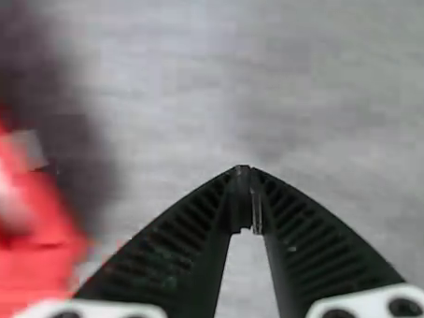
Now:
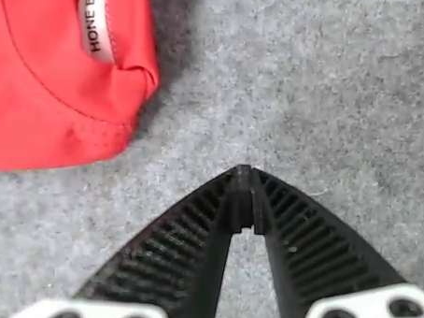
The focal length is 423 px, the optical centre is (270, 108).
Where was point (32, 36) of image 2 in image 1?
out of view
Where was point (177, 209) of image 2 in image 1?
on the gripper
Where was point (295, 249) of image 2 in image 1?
on the gripper
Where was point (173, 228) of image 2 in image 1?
on the gripper
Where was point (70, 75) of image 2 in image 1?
out of view
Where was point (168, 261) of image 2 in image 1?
on the gripper
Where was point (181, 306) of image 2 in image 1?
on the gripper
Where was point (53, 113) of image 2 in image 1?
out of view
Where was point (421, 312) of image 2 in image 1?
on the gripper
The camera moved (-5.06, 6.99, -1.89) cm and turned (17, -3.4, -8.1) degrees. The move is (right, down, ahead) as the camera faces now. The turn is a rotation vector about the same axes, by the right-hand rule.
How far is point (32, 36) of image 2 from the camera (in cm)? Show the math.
Match in image 1: out of view, so can't triangulate
Depth: about 13.0 cm
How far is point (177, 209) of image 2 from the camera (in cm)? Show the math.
Match in image 1: it moves with the camera, so can't triangulate
Depth: about 10.6 cm
